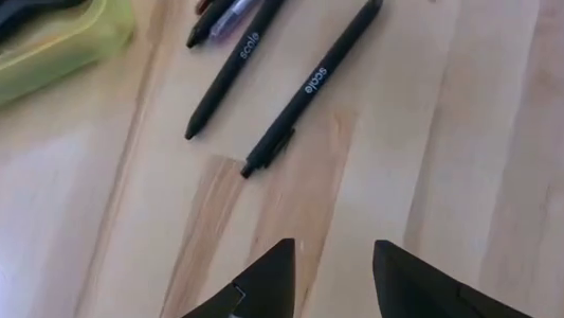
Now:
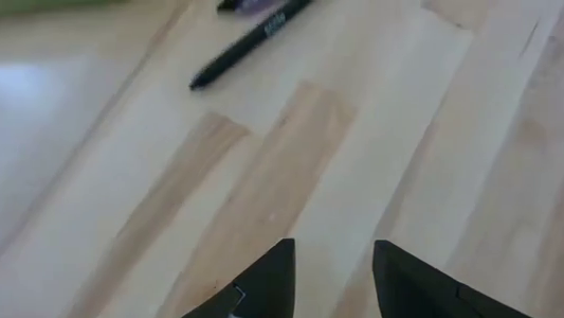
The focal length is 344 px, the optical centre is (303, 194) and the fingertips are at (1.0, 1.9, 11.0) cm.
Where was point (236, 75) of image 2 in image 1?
[227, 110]
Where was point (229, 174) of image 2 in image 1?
[249, 213]
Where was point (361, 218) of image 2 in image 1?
[385, 233]
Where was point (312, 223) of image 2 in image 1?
[340, 245]
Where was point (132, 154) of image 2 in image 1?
[154, 215]
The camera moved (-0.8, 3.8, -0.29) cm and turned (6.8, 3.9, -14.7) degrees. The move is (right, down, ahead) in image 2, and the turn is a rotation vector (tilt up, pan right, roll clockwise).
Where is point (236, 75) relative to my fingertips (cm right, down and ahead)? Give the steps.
Same point in image 1: (227, 110)
Lens distortion: small
Corrected for the turn = (227, 110) rotated by (-6.8, -3.9, 14.7) degrees = (223, 132)
Parallax in y = 132 - 75 = 57 px
Pixels from centre = 132 - 194 = -62 px
Depth = (focal length * move down - pixels from centre * move ahead) / parallax = (344 * 3.8 - (-62) * (-0.29)) / 57 = (1307.2 - 17.98) / 57 = 1289.22 / 57 = 22.6 cm
Right of the camera = (x - centre x) * depth / focal length = (236 - 303) * 22.6 / 344 = -4.4 cm
Down from the camera = (y - centre y) * depth / focal length = (75 - 194) * 22.6 / 344 = -7.8 cm
Offset = (right, down, depth) - fingertips = (-4.4, -7.8, 22.6) - (1.0, 1.9, 11.0) = (-5.4, -9.7, 11.6) cm
If I closed now, would that point be between the fingertips? no
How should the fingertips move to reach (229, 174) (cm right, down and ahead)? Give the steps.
Same point in image 1: (249, 213)
Lens distortion: small
Corrected for the turn = (249, 213) rotated by (-6.8, -3.9, 14.7) degrees = (216, 237)
Parallax in y = 237 - 174 = 63 px
Pixels from centre = 237 - 194 = 43 px
Depth = (focal length * move down - pixels from centre * move ahead) / parallax = (344 * 3.8 - 43 * (-0.29)) / 63 = (1307.2 - (-12.47)) / 63 = 1319.67 / 63 = 20.9 cm
Right of the camera = (x - centre x) * depth / focal length = (229 - 303) * 20.9 / 344 = -4.5 cm
Down from the camera = (y - centre y) * depth / focal length = (174 - 194) * 20.9 / 344 = -1.2 cm
Offset = (right, down, depth) - fingertips = (-4.5, -1.2, 20.9) - (1.0, 1.9, 11.0) = (-5.5, -3.1, 9.9) cm
If I closed now, would that point be between the fingertips? no
